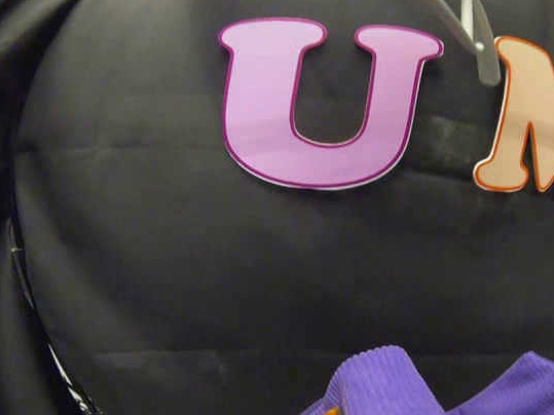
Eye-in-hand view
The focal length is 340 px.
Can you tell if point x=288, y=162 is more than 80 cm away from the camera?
no
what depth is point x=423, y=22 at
37.6 cm
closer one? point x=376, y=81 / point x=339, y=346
point x=376, y=81
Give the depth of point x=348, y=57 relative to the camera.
41.1 cm
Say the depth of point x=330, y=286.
46.6 cm
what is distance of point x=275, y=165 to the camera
44.5 cm
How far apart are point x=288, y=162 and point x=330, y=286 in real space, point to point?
21.1 cm
